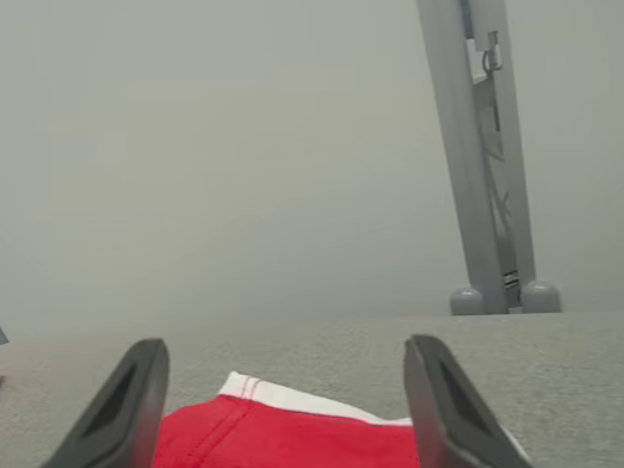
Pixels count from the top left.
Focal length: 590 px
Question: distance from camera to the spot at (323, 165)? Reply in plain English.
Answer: In camera coordinates, the spot at (323, 165) has a depth of 70.2 cm.

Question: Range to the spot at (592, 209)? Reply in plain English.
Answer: The spot at (592, 209) is at a depth of 60.7 cm.

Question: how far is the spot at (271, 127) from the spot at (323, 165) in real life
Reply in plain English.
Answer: The distance from the spot at (323, 165) to the spot at (271, 127) is 7.6 cm.

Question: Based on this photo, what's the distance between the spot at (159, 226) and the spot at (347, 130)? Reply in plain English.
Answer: A straight line from the spot at (159, 226) to the spot at (347, 130) would be 33.3 cm long.

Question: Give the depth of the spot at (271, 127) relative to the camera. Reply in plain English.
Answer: In camera coordinates, the spot at (271, 127) has a depth of 70.8 cm.

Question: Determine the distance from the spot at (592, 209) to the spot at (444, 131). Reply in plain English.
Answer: In the real scene, the spot at (592, 209) and the spot at (444, 131) are separated by 16.6 cm, point to point.

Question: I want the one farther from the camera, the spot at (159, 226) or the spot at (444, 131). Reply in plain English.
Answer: For the spot at (159, 226) versus the spot at (444, 131), the deeper object is the spot at (159, 226).

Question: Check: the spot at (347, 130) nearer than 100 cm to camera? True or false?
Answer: True

